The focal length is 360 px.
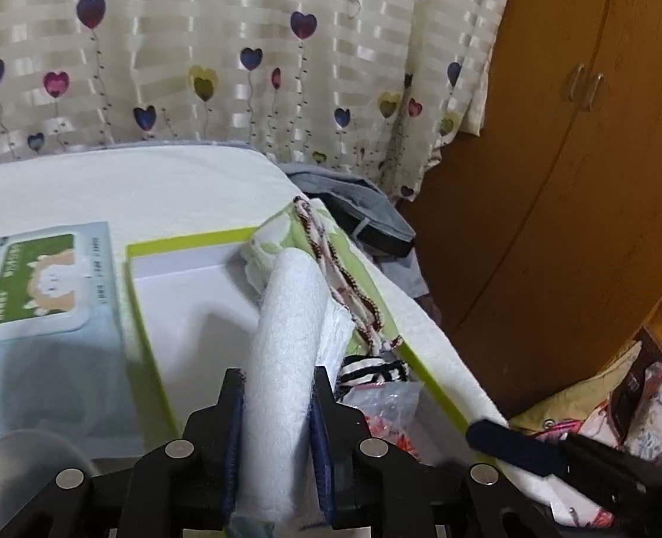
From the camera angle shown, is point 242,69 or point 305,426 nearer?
point 305,426

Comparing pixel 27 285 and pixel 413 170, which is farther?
pixel 413 170

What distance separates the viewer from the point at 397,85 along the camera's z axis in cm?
83.0

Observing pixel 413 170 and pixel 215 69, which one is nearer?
pixel 215 69

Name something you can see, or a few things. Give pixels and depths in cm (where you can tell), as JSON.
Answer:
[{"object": "green-rimmed tray", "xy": [181, 309], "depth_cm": 24.1}, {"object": "cream striped curtain", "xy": [217, 32], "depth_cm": 53.3}, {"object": "wipes pack", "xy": [49, 338], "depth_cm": 12.2}, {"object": "white rolled towel", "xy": [290, 356], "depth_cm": 10.6}, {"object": "brown wooden wardrobe", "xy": [599, 150]}]

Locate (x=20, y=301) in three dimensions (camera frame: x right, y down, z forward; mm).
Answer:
(-147, 14, 126)

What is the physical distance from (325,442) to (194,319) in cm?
18.6

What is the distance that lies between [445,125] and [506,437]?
0.870m

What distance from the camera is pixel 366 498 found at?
0.065 m

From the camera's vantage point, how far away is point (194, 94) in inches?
23.68

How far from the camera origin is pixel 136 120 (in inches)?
20.57

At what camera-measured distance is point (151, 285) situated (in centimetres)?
24.7

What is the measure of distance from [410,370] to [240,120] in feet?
2.031

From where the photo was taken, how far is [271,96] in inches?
27.46

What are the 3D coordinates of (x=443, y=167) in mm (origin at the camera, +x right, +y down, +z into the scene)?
(330, -290, 984)

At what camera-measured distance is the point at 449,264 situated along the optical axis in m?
1.033

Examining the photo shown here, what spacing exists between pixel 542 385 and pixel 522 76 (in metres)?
0.780

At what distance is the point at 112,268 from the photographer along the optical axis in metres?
0.184
